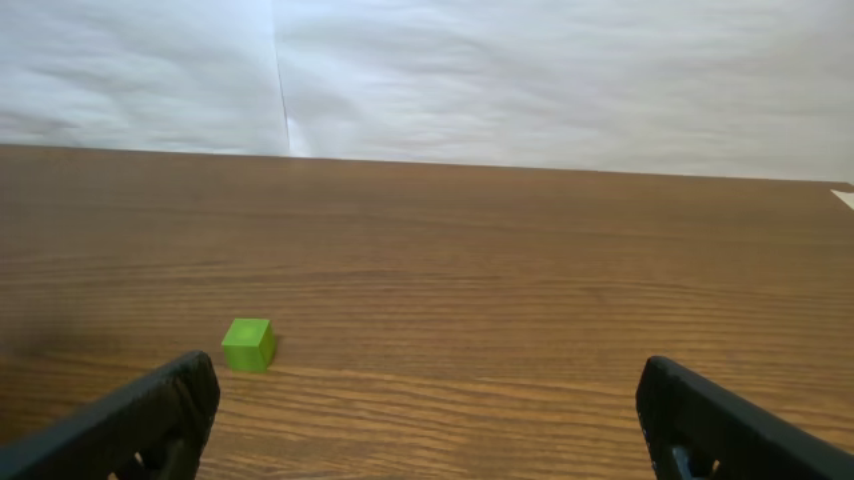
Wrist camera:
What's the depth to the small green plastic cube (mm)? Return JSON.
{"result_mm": 300}

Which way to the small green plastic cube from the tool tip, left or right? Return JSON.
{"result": "left"}

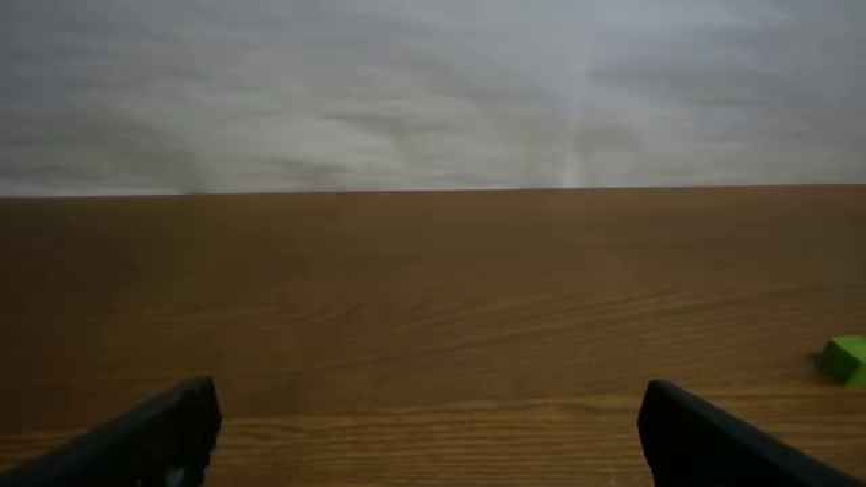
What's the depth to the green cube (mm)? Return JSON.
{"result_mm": 331}

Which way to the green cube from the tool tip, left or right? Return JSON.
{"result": "right"}

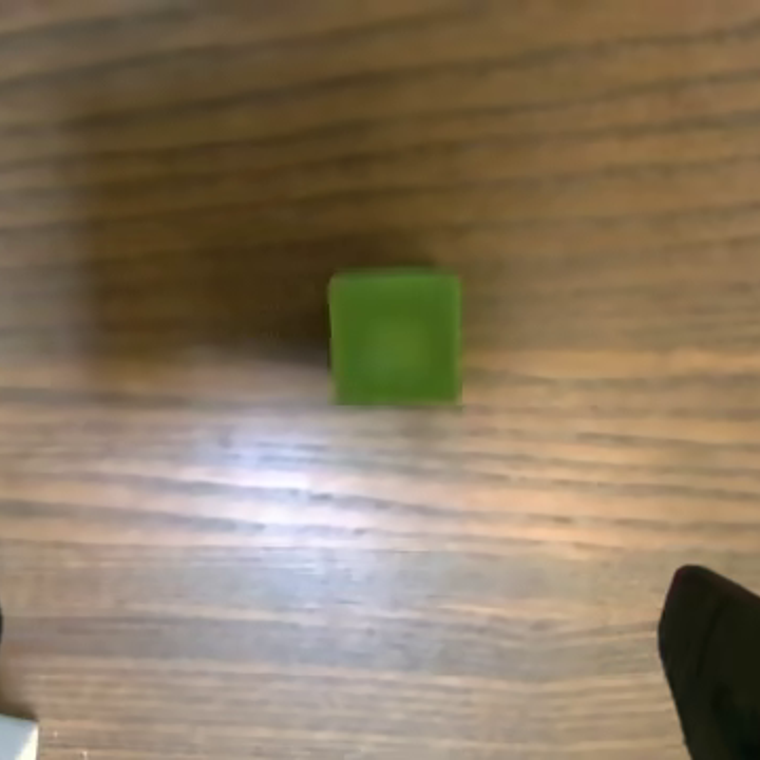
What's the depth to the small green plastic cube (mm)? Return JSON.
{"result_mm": 140}

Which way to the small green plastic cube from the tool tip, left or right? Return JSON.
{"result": "right"}

